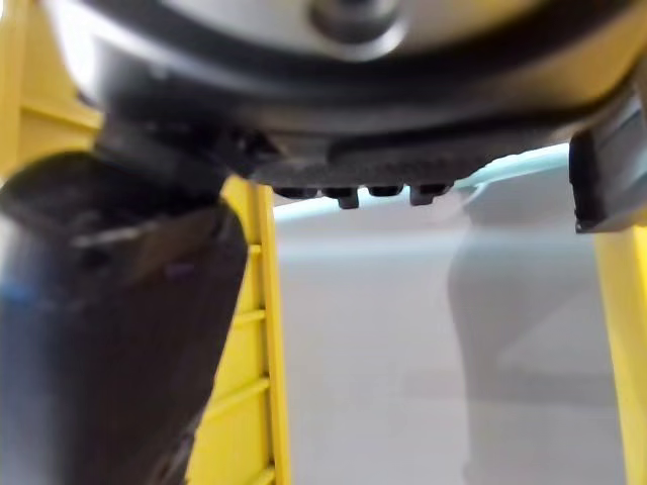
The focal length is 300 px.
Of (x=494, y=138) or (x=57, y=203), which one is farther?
(x=494, y=138)

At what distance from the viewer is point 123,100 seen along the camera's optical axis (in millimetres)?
51

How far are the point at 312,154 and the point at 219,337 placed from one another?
0.149 feet

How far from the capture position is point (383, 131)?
59 millimetres

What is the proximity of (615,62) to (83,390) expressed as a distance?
0.095 meters

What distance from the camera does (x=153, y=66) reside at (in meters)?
0.047

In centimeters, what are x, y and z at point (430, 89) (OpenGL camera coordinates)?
(1.7, 2.7, -5.1)

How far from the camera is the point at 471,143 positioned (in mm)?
62

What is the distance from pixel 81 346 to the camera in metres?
0.038

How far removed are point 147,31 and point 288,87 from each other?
21 mm

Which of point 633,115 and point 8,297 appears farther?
point 633,115

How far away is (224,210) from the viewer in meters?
0.067

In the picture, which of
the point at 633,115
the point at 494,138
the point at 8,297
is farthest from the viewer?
the point at 633,115

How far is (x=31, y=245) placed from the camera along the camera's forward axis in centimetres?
3.5

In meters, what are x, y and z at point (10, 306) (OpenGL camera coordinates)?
(-0.039, -0.007, -0.036)

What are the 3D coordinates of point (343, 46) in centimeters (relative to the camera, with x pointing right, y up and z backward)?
(0.2, 3.1, -4.6)

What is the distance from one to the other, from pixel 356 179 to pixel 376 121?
2.1cm

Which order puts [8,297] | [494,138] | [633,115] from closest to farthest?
[8,297] < [494,138] < [633,115]

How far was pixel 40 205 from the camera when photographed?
0.038 m

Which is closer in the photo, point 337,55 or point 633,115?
point 337,55

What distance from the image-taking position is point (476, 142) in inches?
2.41

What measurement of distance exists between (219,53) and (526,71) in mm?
48

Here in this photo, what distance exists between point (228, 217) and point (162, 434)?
0.042 meters
